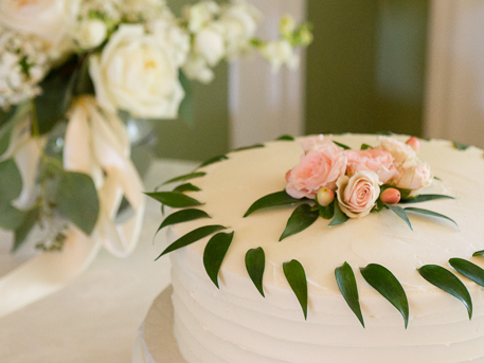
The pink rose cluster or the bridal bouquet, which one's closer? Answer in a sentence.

The nearer one is the pink rose cluster.

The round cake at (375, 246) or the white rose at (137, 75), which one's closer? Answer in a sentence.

The nearer one is the round cake.

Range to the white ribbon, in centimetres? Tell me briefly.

98.8 centimeters.

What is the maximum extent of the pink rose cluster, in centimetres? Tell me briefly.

Roughly 9.2 centimeters at its longest.

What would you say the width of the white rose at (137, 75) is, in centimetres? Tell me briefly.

7.0 centimeters wide.

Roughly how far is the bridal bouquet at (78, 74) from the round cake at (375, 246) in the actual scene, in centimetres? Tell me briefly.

Approximately 36.5 centimeters.

